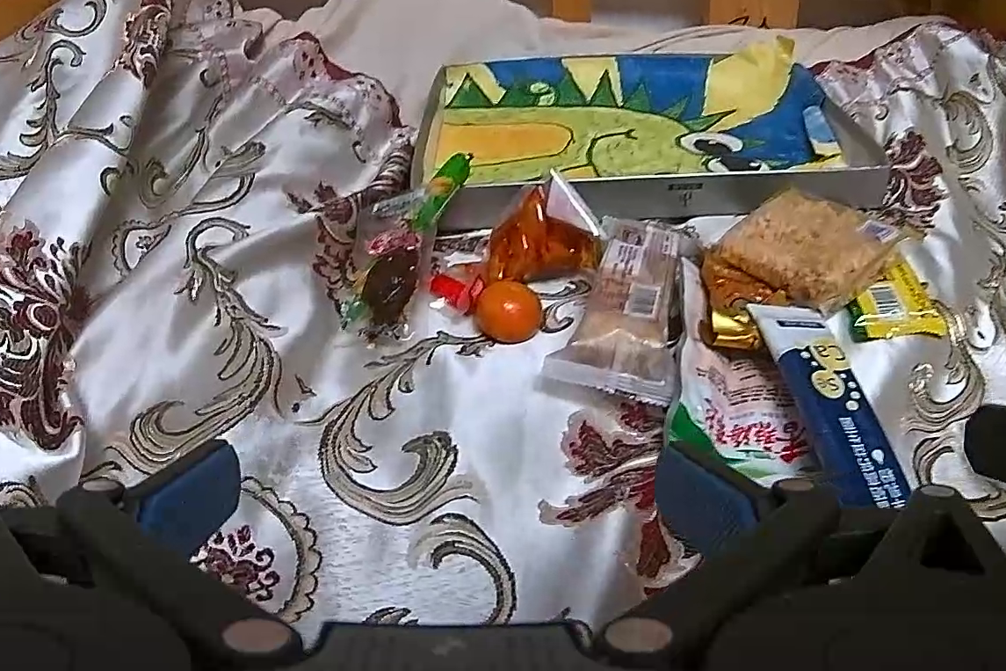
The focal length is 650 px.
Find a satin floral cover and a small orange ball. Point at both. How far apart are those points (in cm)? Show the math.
Satin floral cover: at (40, 335), depth ~ 27.0 cm
Small orange ball: at (510, 310), depth ~ 33.0 cm
Gap across the image ~ 22.8 cm
Depth gap = 33.0 - 27.0 = 6.0 cm
Distance = sqrt(gap across the image**2 + depth gap**2) = sqrt(22.8**2 + 6.0**2) = 23.6 cm
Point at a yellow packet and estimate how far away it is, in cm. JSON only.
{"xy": [894, 307], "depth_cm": 29.2}
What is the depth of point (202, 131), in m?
0.506
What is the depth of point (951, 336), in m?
0.284
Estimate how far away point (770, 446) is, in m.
0.257
